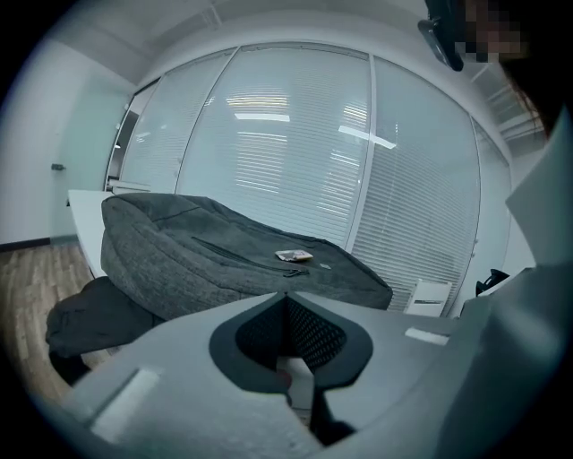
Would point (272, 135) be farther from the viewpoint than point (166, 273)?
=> Yes
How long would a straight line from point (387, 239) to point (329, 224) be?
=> About 0.327 meters.
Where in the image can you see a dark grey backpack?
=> (207, 251)
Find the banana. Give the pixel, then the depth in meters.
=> I can't find the banana in this picture.
